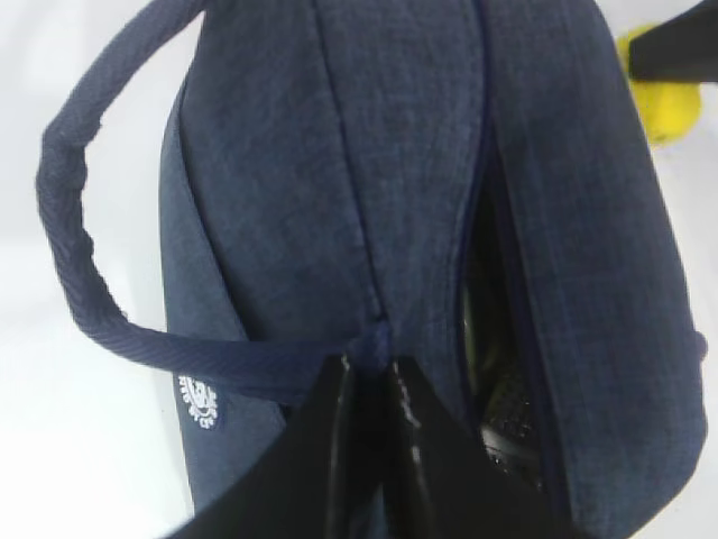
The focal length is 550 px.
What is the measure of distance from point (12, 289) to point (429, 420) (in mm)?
232

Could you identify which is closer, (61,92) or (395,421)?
(395,421)

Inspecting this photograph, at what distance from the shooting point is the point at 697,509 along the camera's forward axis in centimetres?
30.6

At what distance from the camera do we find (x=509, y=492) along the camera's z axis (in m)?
0.071

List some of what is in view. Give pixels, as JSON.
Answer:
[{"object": "lemon", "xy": [663, 97]}]

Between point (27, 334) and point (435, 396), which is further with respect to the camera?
point (27, 334)

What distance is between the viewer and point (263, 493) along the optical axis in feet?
0.226

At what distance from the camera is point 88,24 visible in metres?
0.303

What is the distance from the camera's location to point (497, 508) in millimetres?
66

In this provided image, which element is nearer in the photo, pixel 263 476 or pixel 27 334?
pixel 263 476

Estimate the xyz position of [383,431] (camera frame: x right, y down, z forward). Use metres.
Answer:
(0.004, 0.032, 0.098)

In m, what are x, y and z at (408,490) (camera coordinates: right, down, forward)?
(0.006, 0.031, 0.071)

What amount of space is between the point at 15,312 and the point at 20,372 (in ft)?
0.087

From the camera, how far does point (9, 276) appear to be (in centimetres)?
25.1

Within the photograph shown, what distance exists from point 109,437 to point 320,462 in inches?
7.82

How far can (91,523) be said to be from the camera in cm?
22.8

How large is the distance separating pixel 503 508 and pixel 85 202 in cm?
25.9

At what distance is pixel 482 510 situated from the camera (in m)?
0.065
